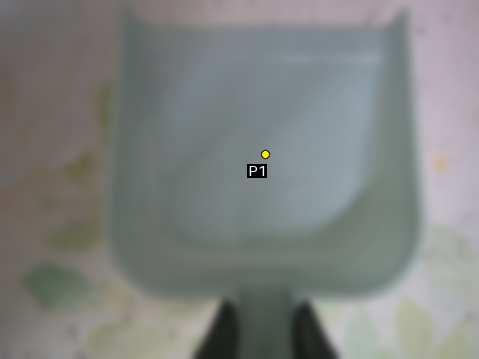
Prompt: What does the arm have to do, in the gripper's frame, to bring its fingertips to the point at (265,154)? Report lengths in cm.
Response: Right 0.1cm, up 4.5cm, forward 4.3cm.

